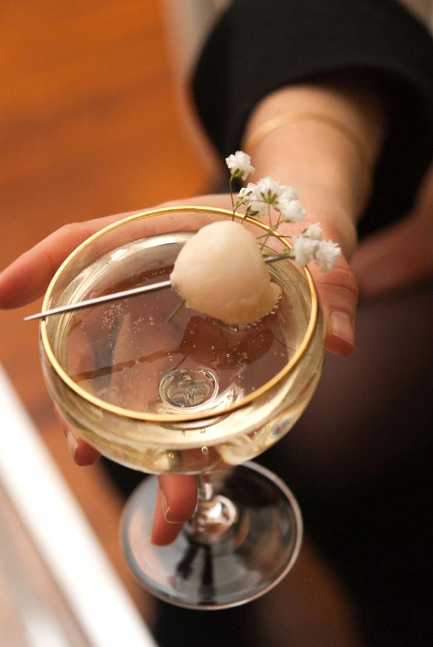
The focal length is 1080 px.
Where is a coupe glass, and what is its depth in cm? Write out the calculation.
Location: (186, 403)
Edges: (130, 216), (247, 601)
Size in pixels = √((247 − 130)² + (601 − 216)²) = 402 px
True size ≈ 14.1 cm
Depth = focal length × true size ÷ size in pixels = 1080 × 14.1 ÷ 402 = 37.9 cm
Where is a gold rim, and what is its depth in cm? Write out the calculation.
Location: (191, 415)
Edges: (42, 334), (316, 316)
Size in pixels = √((316 − 42)² + (334 − 316)²) = 275 px
True size ≈ 8.9 cm
Depth = focal length × true size ÷ size in pixels = 1080 × 8.9 ÷ 275 = 35.0 cm
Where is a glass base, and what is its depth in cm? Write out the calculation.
Location: (218, 551)
Edges: (130, 567), (301, 519)
Size in pixels = √((301 − 130)² + (567 − 519)²) = 178 px
True size ≈ 7.6 cm
Depth = focal length × true size ÷ size in pixels = 1080 × 7.6 ÷ 178 = 46.1 cm
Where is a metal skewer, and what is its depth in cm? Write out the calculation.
Location: (117, 295)
Edges: (24, 318), (280, 256)
Size in pixels = √((280 − 24)² + (318 − 256)²) = 263 px
True size ≈ 9.1 cm
Depth = focal length × true size ÷ size in pixels = 1080 × 9.1 ÷ 263 = 37.4 cm
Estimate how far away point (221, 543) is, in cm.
46.2
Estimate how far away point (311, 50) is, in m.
0.534
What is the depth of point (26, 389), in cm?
52.6
